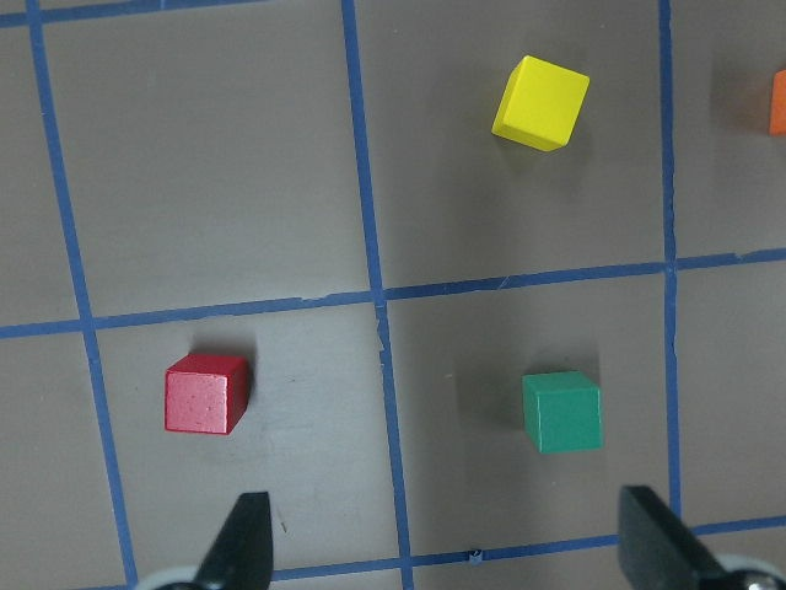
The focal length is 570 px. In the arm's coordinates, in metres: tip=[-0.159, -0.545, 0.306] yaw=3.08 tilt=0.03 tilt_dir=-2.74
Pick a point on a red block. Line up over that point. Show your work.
Red block: pixel (205, 387)
Where the gripper would land: (404, 329)
Gap right in the picture ≈ -0.149 m
Gap up in the picture ≈ -0.032 m
Picture right, in the arm's axes = (cos(yaw), sin(yaw)) = (cos(3.08), sin(3.08)) = (-0.998, 0.062)
Picture up, in the arm's axes = (-sin(yaw), cos(yaw)) = (-0.062, -0.998)
Move = gap right × picture right + gap up × picture up = -0.149 × (-0.998, 0.062) + (-0.032) × (-0.062, -0.998) = (0.151, 0.023) m
Target = tip + move = (-0.159, -0.545) + (0.151, 0.023) = (-0.008, -0.522) m
Length of the move = √(0.151² + 0.023²) = 0.153 m
Already lined up (within 0.02 m)? 0.153 ≥ 0.02, so no
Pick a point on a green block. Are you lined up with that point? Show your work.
Green block: pixel (563, 406)
Where the gripper would land: (404, 329)
Gap right in the picture ≈ 0.118 m
Gap up in the picture ≈ -0.055 m
Picture right, in the arm's axes = (cos(yaw), sin(yaw)) = (cos(3.08), sin(3.08)) = (-0.998, 0.062)
Picture up, in the arm's axes = (-sin(yaw), cos(yaw)) = (-0.062, -0.998)
Move = gap right × picture right + gap up × picture up = 0.118 × (-0.998, 0.062) + (-0.055) × (-0.062, -0.998) = (-0.114, 0.062) m
Target = tip + move = (-0.159, -0.545) + (-0.114, 0.062) = (-0.273, -0.483) m
Length of the move = √((-0.114)² + 0.062²) = 0.130 m
Lined up (within 0.02 m)? 0.130 ≥ 0.02, so no
